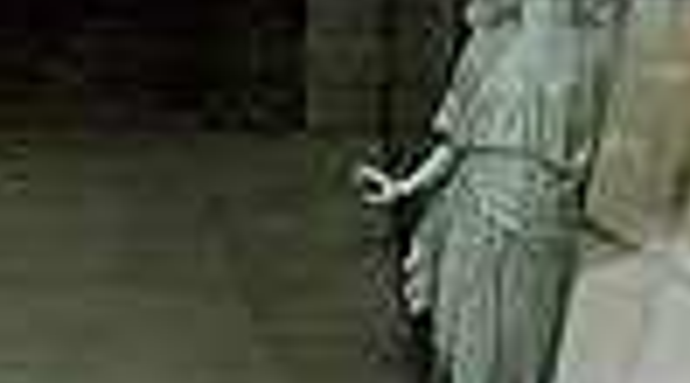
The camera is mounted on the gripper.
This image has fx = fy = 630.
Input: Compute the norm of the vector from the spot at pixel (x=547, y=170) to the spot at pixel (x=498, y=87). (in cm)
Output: 14.5 centimeters
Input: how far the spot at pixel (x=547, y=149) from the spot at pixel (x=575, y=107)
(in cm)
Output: 7.0 centimeters
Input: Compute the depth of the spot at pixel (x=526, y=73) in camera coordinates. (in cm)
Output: 94.3 centimeters
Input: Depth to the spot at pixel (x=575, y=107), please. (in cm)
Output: 92.7 centimeters
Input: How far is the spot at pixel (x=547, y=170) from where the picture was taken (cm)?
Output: 95.7 centimeters
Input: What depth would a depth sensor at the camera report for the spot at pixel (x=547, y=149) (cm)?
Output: 94.6 centimeters
